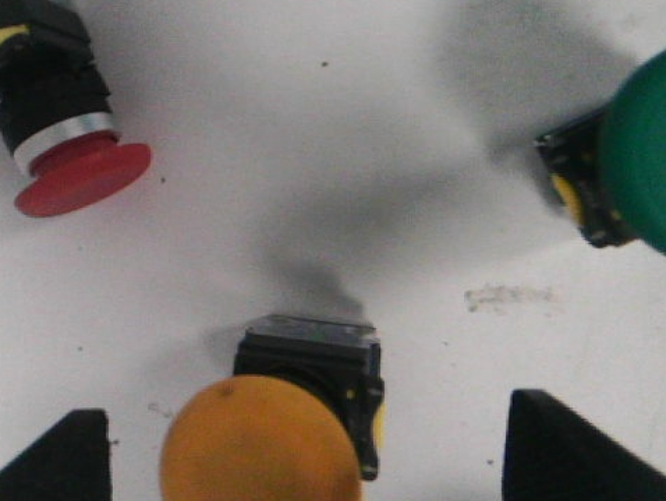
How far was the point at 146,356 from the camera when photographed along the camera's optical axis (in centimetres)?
21.3

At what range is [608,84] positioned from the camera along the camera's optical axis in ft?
0.605

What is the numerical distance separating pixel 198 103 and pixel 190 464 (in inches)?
4.19

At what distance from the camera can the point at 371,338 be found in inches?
7.49

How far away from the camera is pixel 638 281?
0.192 m

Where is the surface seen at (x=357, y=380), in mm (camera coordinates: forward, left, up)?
(163, -6, -30)

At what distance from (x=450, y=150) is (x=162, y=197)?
0.284 ft

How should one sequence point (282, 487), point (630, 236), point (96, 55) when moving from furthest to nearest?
point (96, 55) > point (630, 236) > point (282, 487)

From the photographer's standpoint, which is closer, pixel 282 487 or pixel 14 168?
pixel 282 487

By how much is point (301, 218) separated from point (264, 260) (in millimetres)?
17

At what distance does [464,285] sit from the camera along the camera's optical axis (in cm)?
19.8

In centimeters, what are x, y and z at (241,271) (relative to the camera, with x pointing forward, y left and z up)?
(20.6, 2.7, -0.6)

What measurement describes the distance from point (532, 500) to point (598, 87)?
0.124m

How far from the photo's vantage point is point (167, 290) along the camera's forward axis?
20.9 cm

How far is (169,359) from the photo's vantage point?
21.2 cm

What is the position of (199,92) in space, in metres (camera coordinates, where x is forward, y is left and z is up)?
(0.199, 0.039, 0.046)

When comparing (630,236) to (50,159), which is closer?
(630,236)

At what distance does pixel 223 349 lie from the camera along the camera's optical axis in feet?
0.688

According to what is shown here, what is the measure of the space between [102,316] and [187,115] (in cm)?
6.8

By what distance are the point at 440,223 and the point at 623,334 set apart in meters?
0.059

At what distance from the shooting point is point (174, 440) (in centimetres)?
13.8

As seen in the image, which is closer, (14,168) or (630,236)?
(630,236)

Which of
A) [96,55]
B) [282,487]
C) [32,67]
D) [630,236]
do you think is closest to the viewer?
[282,487]
